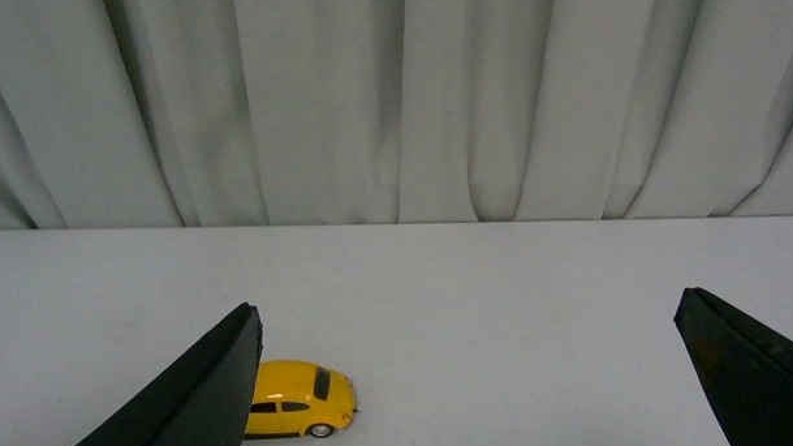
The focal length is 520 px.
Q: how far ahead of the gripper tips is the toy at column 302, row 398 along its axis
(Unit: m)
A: About 0.154 m, forward only.
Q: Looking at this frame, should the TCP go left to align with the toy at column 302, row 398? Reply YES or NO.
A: YES.
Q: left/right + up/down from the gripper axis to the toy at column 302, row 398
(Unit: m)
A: Move 0.077 m to the left and 0.225 m down.
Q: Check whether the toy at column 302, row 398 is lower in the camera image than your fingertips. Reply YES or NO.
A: YES.
